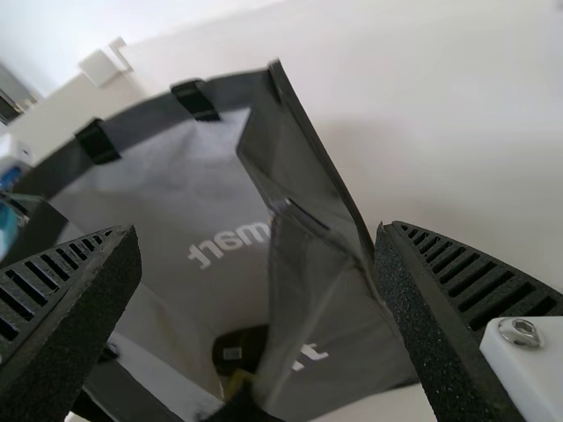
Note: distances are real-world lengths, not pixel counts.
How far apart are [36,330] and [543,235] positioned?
18.45 inches

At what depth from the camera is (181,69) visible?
2.086ft

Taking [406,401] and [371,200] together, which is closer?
[406,401]

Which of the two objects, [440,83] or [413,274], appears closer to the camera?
[413,274]

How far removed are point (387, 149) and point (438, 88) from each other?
0.398 feet

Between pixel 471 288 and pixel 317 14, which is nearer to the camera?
pixel 471 288

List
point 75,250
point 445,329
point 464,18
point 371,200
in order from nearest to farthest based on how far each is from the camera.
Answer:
point 445,329 < point 75,250 < point 464,18 < point 371,200

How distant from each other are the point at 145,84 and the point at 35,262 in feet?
2.668

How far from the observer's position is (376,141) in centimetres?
44.5

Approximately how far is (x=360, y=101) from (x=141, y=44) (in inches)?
18.89

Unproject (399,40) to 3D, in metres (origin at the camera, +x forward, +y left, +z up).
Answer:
(0.320, -0.110, 0.158)

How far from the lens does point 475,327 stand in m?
0.070

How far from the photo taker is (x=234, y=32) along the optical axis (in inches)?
18.46

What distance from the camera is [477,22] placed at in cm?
26.8

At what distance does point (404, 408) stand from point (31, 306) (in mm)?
455

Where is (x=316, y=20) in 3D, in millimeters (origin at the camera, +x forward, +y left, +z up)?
(365, -36, 202)

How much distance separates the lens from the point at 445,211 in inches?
18.24

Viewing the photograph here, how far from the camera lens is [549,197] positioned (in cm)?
34.4

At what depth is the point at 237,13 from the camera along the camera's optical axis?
437 mm

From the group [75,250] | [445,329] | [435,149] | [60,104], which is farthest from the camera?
[60,104]

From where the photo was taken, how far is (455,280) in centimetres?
8.0

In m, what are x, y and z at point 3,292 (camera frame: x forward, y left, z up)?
(0.076, 0.062, -0.018)

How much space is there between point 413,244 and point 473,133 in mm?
305
